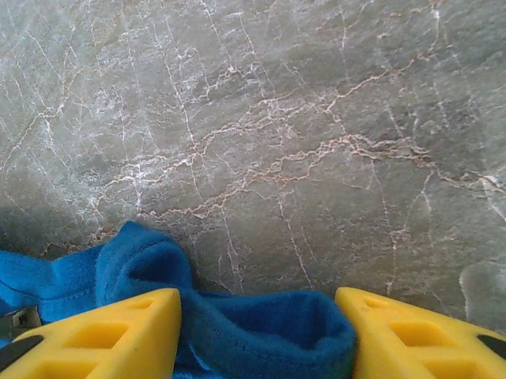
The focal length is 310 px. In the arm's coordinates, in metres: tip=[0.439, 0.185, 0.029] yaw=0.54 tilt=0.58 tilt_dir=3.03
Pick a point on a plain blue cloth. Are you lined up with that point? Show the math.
Plain blue cloth: pixel (285, 335)
Going straight down, the gripper lands at: (257, 303)
Offset right in the picture ~ 0.010 m
Offset up in the picture ~ -0.006 m
Picture right, in the arm's axes = (cos(yaw), sin(yaw)) = (cos(0.54), sin(0.54)) = (0.858, 0.514)
Picture up, in the arm's axes = (-sin(yaw), cos(yaw)) = (-0.514, 0.858)
Move = offset right * picture right + offset up * picture up = 0.010 * (0.858, 0.514) + (-0.006) * (-0.514, 0.858) = (0.012, 0.000) m
New position = tip + move = (0.439, 0.185) + (0.012, 0.000) = (0.451, 0.185) m
Length of the move = sqrt(0.012**2 + 0.000**2) = 0.012 m
Lined up (within 0.02 m)? 0.012 < 0.02, so yes
